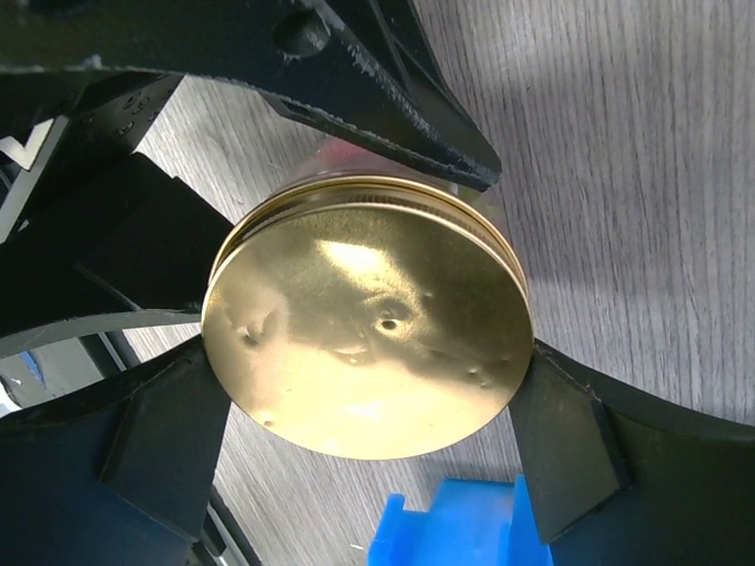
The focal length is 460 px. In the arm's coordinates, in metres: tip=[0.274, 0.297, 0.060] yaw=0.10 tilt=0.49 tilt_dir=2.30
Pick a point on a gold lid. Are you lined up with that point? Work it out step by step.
Gold lid: at (368, 323)
Going straight down, the gripper lands at: (370, 338)
Error right in the image ≈ 0.010 m
Error up in the image ≈ 0.026 m
Image right, in the arm's axes = (cos(yaw), sin(yaw)) = (cos(0.10), sin(0.10)) = (0.995, 0.100)
Image up, in the arm's axes = (-sin(yaw), cos(yaw)) = (-0.100, 0.995)
Move = error right · image right + error up · image up = 0.010 · (0.995, 0.100) + 0.026 · (-0.100, 0.995) = (0.007, 0.027) m
Target = tip + move = (0.274, 0.297) + (0.007, 0.027) = (0.281, 0.324) m
Distance to move = √(0.007² + 0.027²) = 0.028 m
Lined up (within 0.02 m)? 0.028 ≥ 0.02, so no
